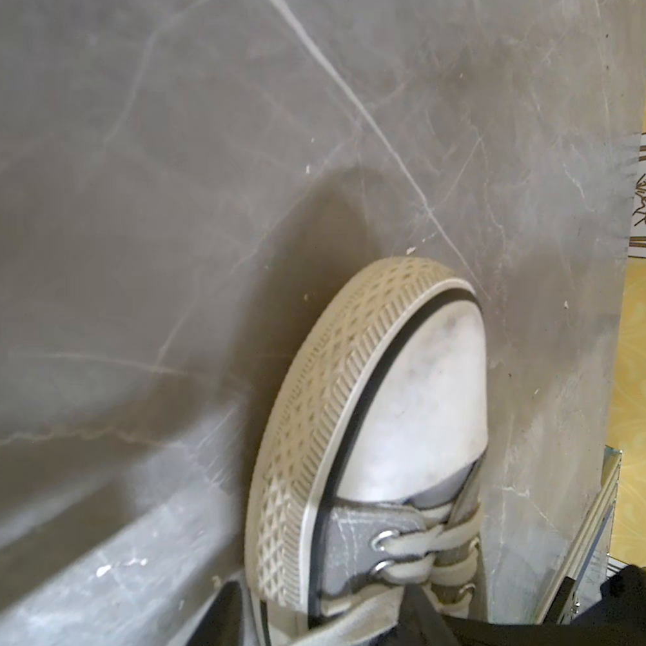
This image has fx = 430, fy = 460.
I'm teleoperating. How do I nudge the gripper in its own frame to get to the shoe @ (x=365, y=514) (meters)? 0.013 right, 0.003 up, 0.022 forward
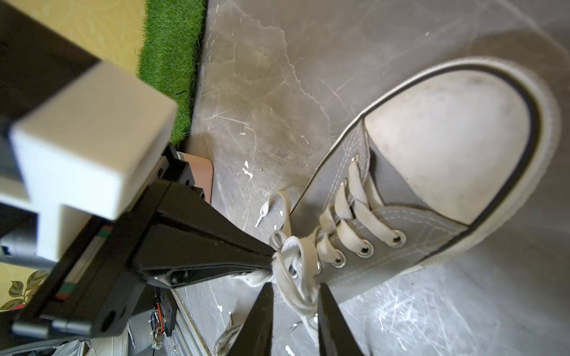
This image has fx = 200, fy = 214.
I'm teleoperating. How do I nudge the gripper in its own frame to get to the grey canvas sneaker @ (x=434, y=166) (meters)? 0.064 right, 0.052 up, 0.021 forward
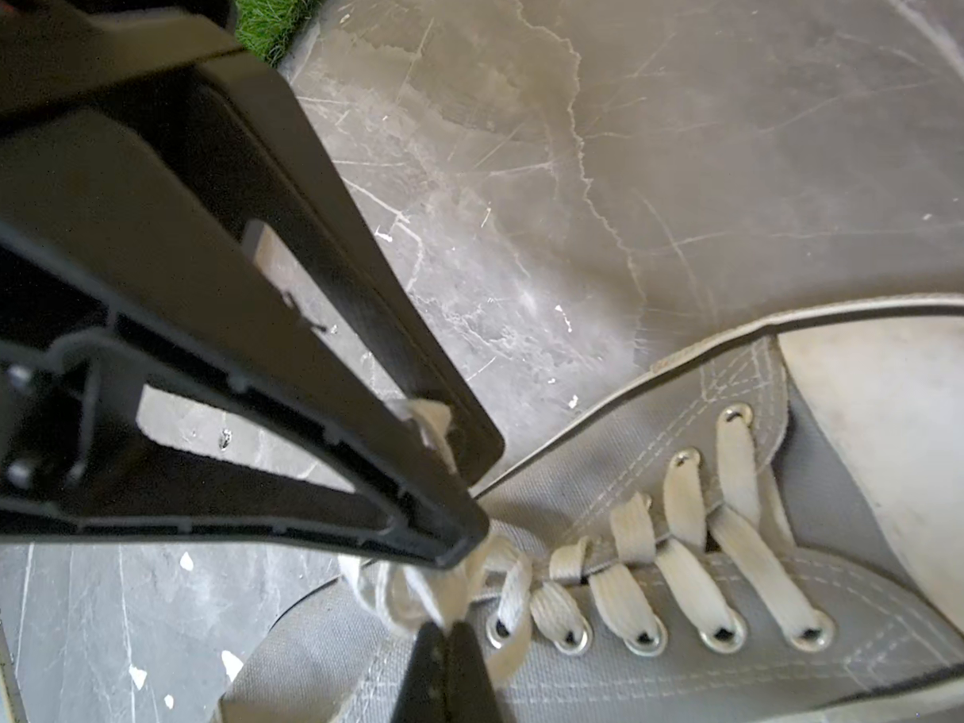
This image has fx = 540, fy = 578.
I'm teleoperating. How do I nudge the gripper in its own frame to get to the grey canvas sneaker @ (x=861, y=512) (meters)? 0.090 right, 0.007 up, 0.026 forward
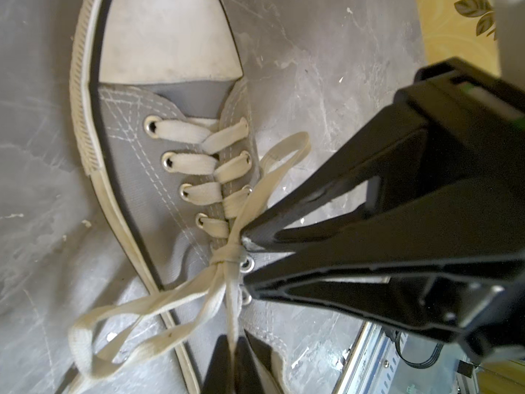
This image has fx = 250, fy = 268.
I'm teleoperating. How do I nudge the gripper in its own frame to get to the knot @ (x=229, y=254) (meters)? 0.001 right, 0.019 up, 0.032 forward
